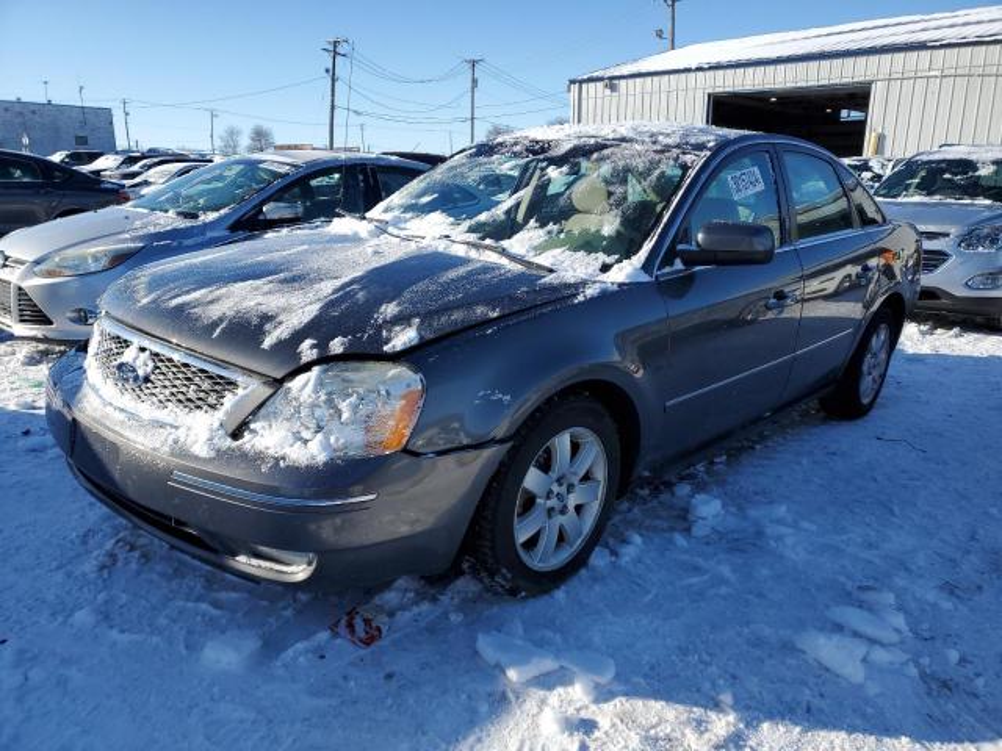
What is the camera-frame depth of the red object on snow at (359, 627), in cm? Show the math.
Edges: (344, 613), (375, 644)
Physical size across the line of sight: about 13.8 cm
Size in the image = sqrt((375 - 344)^2 + (644 - 613)^2) = 44 px
Focal length: about 760 px
Depth = focal length * physical size / size in the image = 760 * 13.8 / 44 = 238.4 cm
